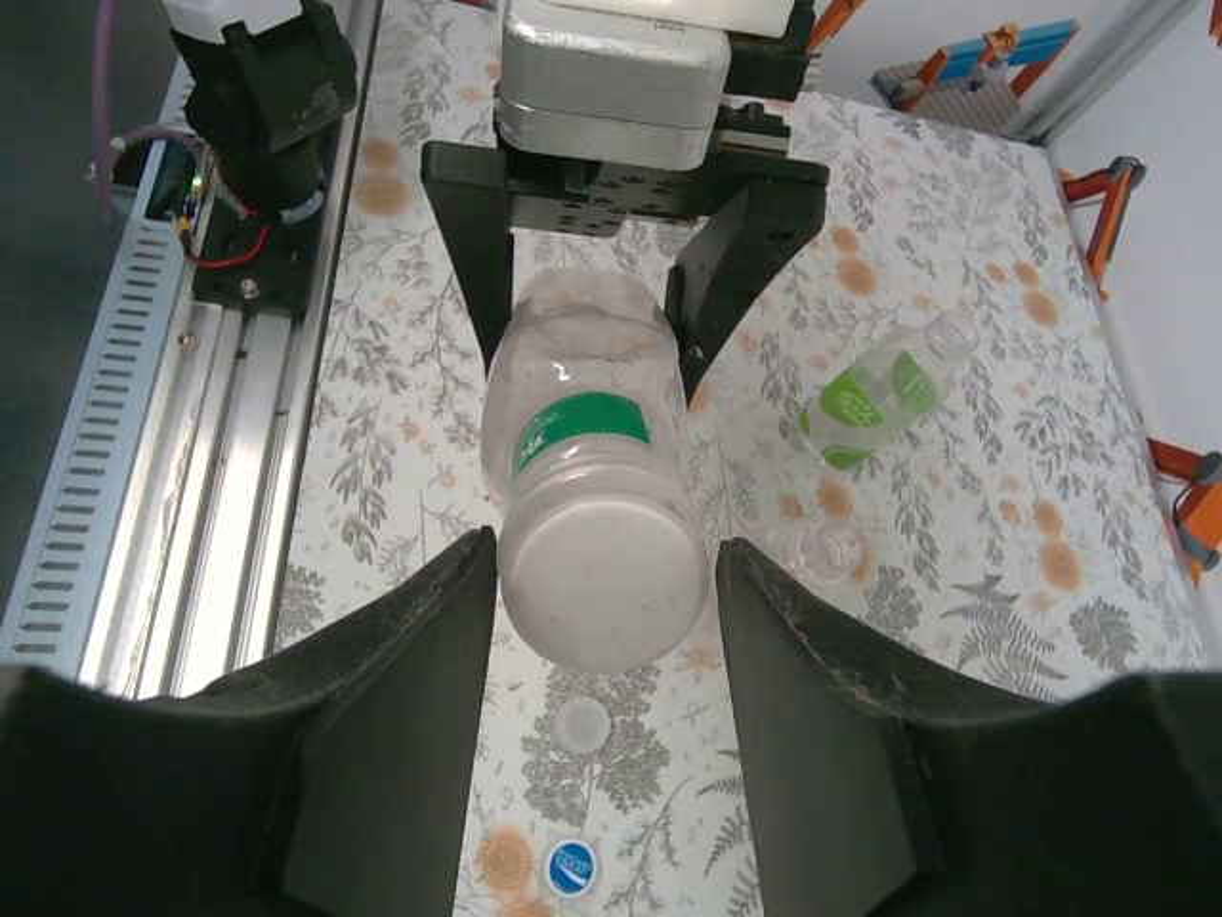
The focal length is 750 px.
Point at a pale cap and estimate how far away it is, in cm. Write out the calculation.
Position in the image: (579, 723)
Opposite edges: (562, 705), (602, 746)
Size in pixels = √((602 - 562)² + (746 - 705)²) = 57 px
True size ≈ 3.4 cm
Distance = focal length × true size / size in pixels = 750 × 3.4 / 57 = 44.7 cm
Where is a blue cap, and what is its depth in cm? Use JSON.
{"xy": [568, 868], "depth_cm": 40.7}
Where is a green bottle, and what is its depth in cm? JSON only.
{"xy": [869, 402], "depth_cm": 48.6}
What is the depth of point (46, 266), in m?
0.471
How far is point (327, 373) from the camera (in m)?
0.495
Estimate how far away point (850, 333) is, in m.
0.638
